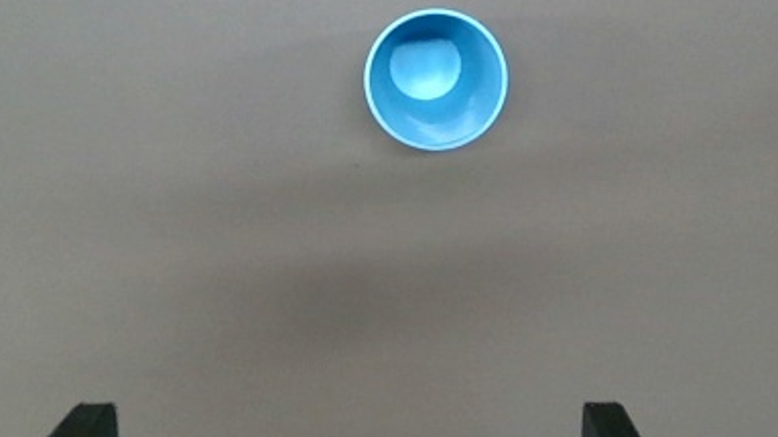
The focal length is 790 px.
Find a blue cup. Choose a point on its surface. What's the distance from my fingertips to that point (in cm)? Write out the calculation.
Where the fingertips would meet: at (353, 420), depth: about 16.4 cm
Blue cup: at (433, 72), depth: about 52.3 cm
Ahead = object depth - fingertip depth = 52.3 - 16.4 = 35.9 cm
Right of the fingertips: about 3.1 cm
Down from the fingertips: about -9.6 cm
Straight-line distance = sqrt(ahead^2 + right^2 + down^2) = sqrt(35.9^2 + 3.1^2 + (-9.6)^2) = 37.3 cm
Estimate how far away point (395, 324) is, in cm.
56.1
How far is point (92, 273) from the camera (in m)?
0.55
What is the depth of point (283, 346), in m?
0.56
